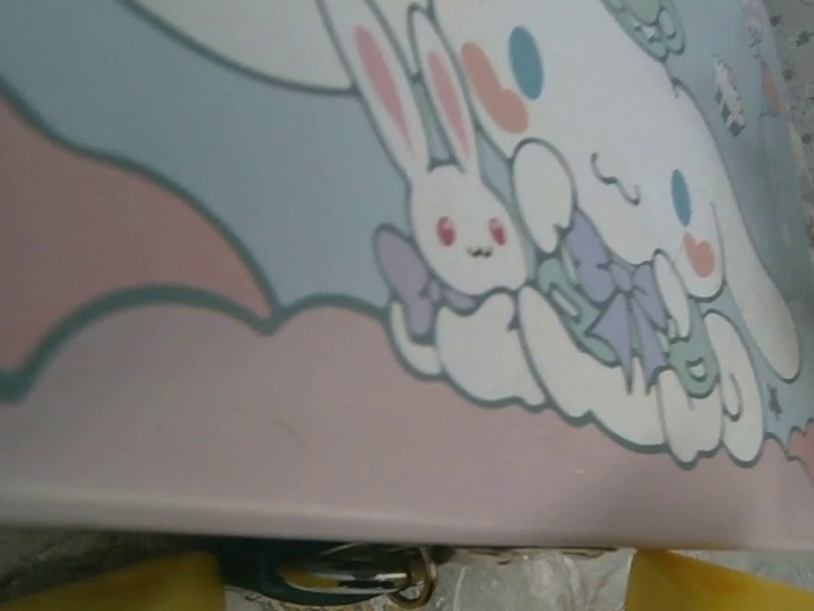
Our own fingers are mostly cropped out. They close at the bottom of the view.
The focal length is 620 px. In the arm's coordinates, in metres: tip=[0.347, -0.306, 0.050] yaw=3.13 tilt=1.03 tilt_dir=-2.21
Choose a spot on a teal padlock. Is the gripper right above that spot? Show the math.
Teal padlock: at (329, 574)
Where the gripper would land: (298, 580)
Error right in the picture ≈ -0.008 m, ignoring height (the point only appears right of the landing spot because of the viewpoint)
Error up in the picture ≈ 0.001 m
Picture right, in the arm's axes = (cos(yaw), sin(yaw)) = (cos(3.13), sin(3.13)) = (-1.000, 0.012)
Picture up, in the arm's axes = (-sin(yaw), cos(yaw)) = (-0.012, -1.000)
Move = error right × picture right + error up × picture up = -0.008 × (-1.000, 0.012) + 0.001 × (-0.012, -1.000) = (0.008, -0.001) m
Goal = tip + move = (0.347, -0.306) + (0.008, -0.001) = (0.355, -0.307) m
Distance to move = √(0.008² + (-0.001)²) = 0.008 m
Lined up (within 0.02 m)? 0.008 < 0.02, so yes
